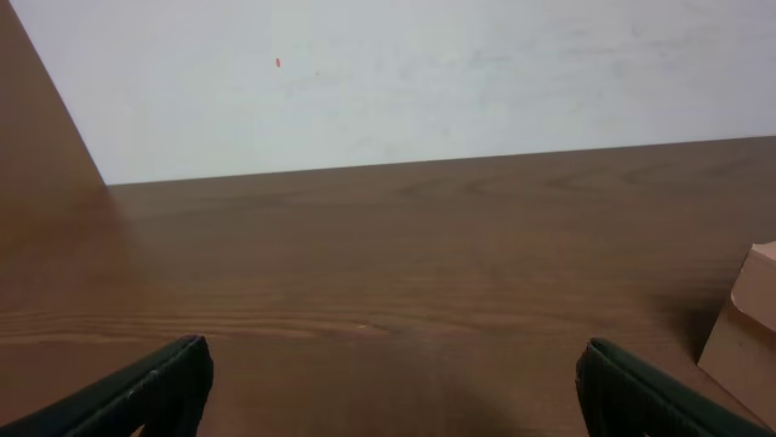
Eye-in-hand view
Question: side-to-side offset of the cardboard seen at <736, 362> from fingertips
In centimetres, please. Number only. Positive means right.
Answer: +21.2

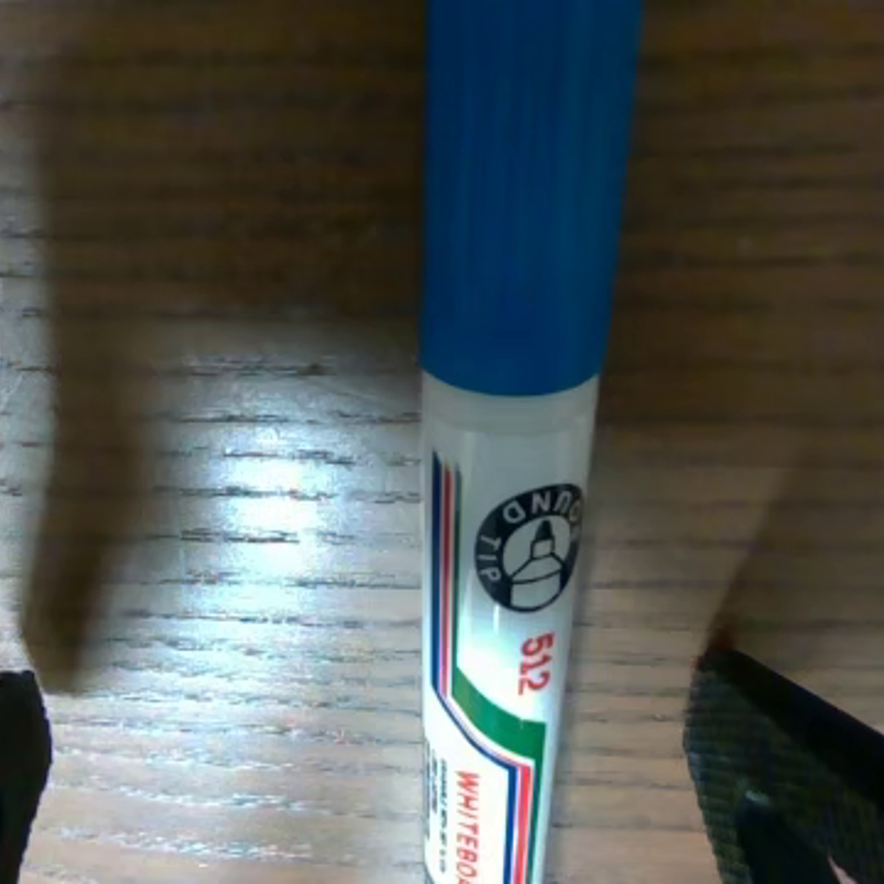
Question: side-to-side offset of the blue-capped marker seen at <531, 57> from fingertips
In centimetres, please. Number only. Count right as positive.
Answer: +1.1

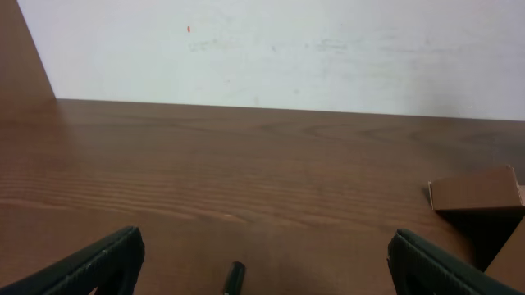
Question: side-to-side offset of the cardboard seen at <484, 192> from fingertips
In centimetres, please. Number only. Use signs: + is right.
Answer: +21.4

